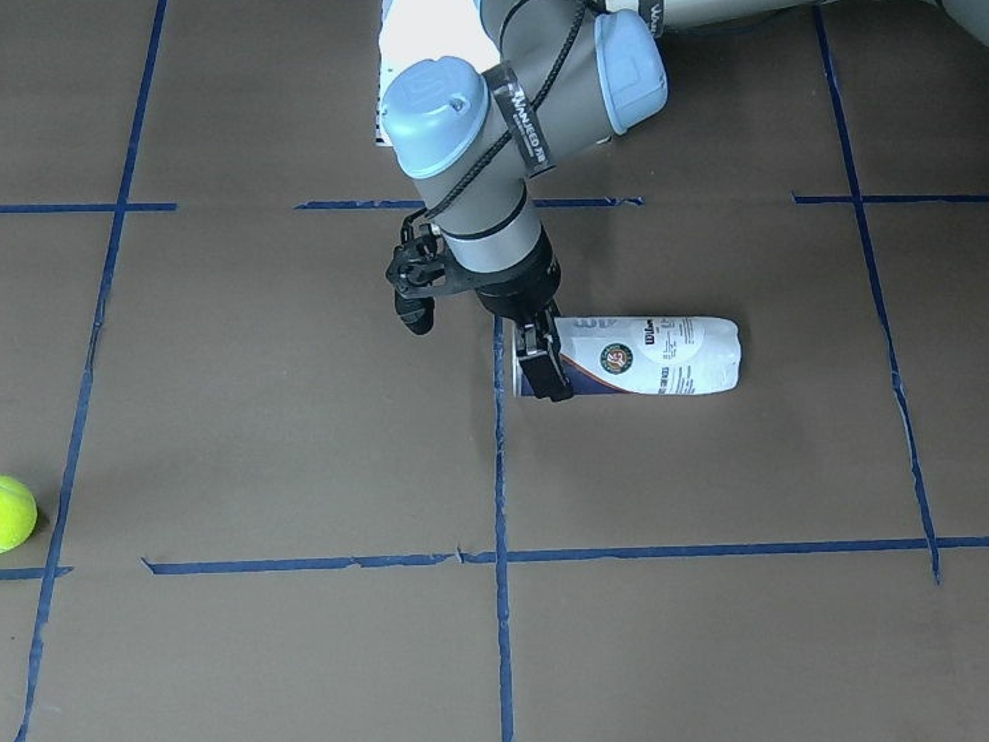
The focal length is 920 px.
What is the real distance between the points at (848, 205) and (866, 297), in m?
0.121
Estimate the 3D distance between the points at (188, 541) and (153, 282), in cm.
28.5
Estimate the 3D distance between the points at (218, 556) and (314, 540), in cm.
8.4
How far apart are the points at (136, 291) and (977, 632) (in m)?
0.870
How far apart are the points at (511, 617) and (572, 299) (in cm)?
33.8
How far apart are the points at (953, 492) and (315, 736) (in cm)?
62.5
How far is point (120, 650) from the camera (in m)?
0.782
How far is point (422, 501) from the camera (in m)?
0.853
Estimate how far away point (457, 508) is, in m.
0.849
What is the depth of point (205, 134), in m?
1.013
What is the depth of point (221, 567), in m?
0.818
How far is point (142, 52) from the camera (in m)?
1.063
